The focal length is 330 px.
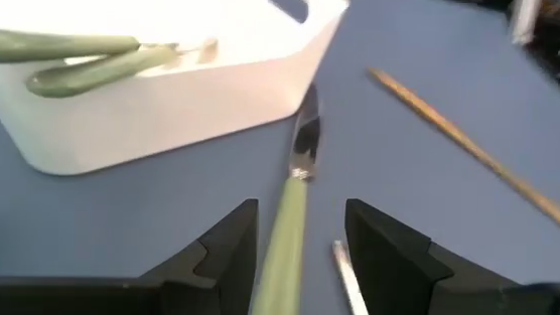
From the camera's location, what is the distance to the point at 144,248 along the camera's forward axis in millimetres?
147

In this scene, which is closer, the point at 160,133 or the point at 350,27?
the point at 160,133

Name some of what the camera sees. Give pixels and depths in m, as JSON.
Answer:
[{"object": "green-handled knife", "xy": [286, 234], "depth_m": 0.159}]

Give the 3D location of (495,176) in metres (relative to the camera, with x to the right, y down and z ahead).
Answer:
(0.160, 0.014, 0.245)

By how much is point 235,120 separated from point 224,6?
134 mm

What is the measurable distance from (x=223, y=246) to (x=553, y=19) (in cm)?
78.7

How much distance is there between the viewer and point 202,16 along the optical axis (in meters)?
0.28

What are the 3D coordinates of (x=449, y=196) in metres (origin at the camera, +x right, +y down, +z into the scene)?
(0.112, 0.026, 0.218)

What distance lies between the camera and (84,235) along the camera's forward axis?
145 millimetres

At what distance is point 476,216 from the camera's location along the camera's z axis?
0.21 metres

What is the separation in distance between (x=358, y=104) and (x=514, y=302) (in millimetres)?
244

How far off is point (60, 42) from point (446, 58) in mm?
402

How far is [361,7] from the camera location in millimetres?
461

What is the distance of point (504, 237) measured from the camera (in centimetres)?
20.3

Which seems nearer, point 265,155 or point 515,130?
point 265,155

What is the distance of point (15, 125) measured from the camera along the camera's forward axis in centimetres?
13.6

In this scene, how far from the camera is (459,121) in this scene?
293 mm
